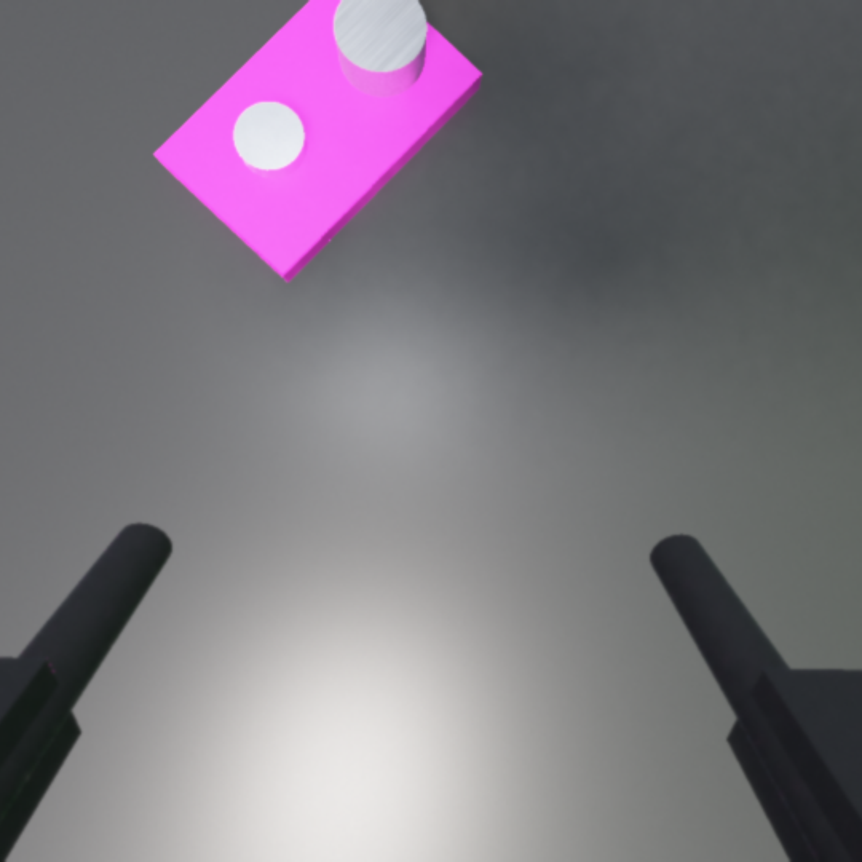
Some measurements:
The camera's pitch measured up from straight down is 3 degrees.
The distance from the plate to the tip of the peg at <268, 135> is 0.7 centimeters.
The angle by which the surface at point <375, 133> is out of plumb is 90 degrees.
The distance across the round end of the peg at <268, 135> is 3.0 centimeters.
